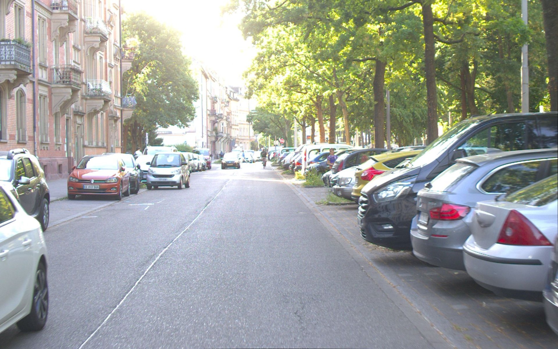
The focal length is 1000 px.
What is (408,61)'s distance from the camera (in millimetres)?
38166

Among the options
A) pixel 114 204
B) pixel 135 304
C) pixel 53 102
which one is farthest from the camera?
pixel 53 102

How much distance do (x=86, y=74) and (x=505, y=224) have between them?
44767mm

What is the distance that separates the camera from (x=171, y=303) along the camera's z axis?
10222mm

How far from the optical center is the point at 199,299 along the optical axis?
34.7ft

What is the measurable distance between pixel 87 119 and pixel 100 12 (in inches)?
333

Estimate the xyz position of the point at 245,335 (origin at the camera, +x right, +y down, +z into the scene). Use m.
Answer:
(-0.27, 1.38, 8.44)

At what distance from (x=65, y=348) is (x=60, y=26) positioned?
43151 mm

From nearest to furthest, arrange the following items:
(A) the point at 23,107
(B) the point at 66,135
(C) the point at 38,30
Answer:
(A) the point at 23,107 → (C) the point at 38,30 → (B) the point at 66,135

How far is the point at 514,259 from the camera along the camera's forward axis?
7917 mm

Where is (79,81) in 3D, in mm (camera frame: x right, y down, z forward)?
(-10050, -4520, 50540)

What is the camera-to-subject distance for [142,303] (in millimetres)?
10314

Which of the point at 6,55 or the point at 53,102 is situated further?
the point at 53,102

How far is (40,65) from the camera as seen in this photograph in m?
40.9

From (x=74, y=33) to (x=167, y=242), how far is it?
36471 mm

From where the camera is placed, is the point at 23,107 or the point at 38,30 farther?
the point at 38,30

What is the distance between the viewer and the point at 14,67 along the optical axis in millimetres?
38381

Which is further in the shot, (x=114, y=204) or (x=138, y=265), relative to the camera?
(x=114, y=204)

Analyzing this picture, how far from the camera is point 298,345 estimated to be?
320 inches

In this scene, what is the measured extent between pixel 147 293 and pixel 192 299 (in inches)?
30.9

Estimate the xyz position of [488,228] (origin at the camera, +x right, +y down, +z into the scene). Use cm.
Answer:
(182, 49, 856)

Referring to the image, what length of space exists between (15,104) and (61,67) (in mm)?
9043

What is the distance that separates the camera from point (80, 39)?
5454cm
